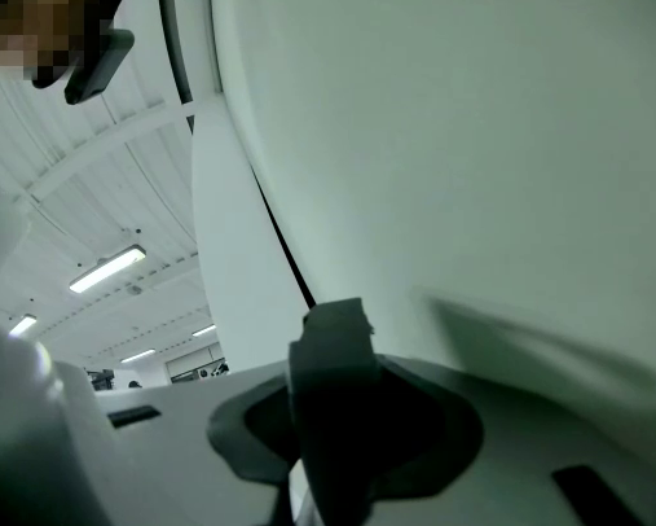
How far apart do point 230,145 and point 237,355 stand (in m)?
0.74

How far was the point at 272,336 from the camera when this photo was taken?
1.291ft

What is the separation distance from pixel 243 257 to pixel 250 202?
17.6 cm

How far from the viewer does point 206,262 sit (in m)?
0.46

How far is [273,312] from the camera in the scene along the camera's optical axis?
414 millimetres

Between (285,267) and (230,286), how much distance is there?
0.443ft

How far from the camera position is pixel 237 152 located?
0.65 metres

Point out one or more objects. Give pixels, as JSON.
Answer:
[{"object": "floor nozzle", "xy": [330, 356]}]

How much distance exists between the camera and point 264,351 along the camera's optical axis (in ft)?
1.25

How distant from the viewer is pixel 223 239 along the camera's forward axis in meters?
0.49

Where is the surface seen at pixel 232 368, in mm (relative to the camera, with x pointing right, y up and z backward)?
(-201, -217, -365)

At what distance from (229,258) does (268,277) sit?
0.12 metres

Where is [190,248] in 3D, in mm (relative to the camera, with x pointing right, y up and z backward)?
(-1955, 193, -2523)

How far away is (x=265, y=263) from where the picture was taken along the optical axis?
463mm

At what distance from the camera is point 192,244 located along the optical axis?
246.8 centimetres
